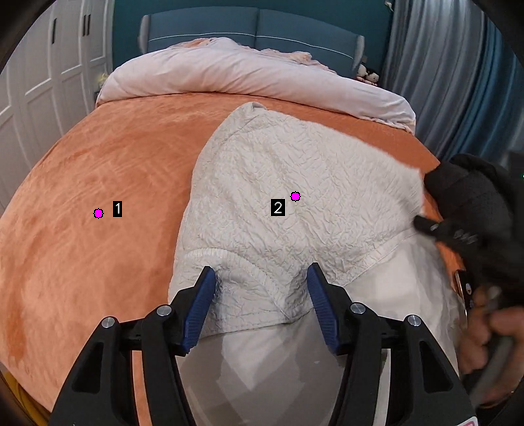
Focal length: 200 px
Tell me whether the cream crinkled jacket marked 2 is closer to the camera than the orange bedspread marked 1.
yes
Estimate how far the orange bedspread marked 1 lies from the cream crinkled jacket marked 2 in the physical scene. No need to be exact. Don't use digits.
thirty-two centimetres
